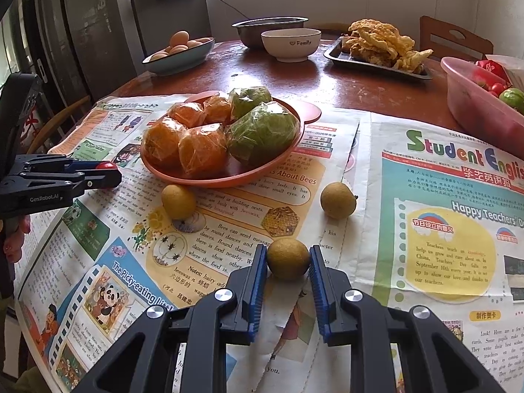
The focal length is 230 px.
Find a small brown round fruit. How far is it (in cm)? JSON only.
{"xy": [288, 258], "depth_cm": 11.0}
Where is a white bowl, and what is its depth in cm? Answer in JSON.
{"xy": [290, 43], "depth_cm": 32.3}
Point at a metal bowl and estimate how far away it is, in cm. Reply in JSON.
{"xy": [267, 28], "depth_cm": 38.9}
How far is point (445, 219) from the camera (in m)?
0.141
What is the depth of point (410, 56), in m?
0.306
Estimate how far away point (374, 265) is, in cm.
12.5
